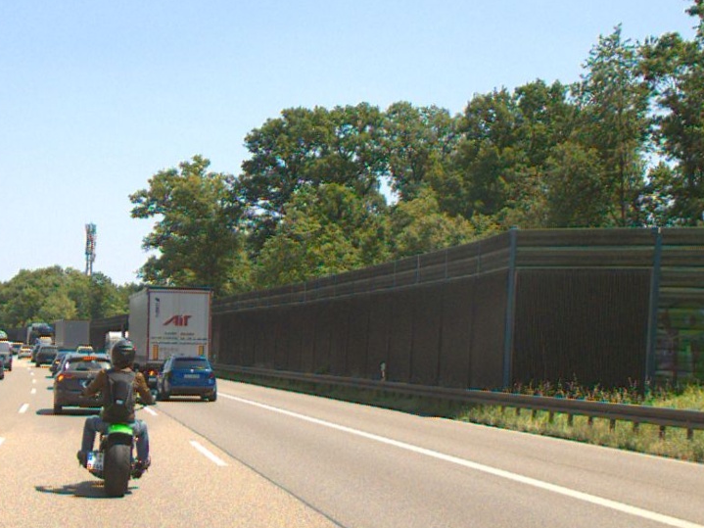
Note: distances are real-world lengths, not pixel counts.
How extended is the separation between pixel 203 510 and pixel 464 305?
33978mm

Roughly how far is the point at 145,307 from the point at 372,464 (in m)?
40.5

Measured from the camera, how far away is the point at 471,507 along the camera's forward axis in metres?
16.4

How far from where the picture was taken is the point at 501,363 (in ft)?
145

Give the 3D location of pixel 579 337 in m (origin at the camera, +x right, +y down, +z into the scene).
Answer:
(5.90, 1.85, 42.61)

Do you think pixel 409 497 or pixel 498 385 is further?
pixel 498 385

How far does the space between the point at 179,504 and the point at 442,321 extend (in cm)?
3631

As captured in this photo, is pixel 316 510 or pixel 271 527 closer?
pixel 271 527

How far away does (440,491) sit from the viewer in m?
18.3

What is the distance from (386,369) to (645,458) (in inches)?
1133

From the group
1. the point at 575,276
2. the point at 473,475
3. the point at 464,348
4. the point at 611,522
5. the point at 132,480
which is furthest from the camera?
the point at 464,348

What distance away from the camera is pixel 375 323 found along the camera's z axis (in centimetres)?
6205

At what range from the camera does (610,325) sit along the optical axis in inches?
1662

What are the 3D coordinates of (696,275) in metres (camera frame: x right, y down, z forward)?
(8.56, 0.31, 41.15)

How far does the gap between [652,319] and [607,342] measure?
1.27 meters

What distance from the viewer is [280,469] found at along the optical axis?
2127 centimetres

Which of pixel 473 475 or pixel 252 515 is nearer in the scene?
pixel 252 515

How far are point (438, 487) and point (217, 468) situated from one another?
3.45 m

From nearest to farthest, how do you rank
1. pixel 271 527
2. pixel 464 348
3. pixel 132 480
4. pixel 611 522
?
pixel 271 527, pixel 611 522, pixel 132 480, pixel 464 348

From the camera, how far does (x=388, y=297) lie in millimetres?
60209

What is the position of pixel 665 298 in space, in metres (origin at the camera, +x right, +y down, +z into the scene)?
(7.87, 0.86, 41.54)

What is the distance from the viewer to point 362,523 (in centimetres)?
1467

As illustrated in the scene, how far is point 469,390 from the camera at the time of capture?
140 ft
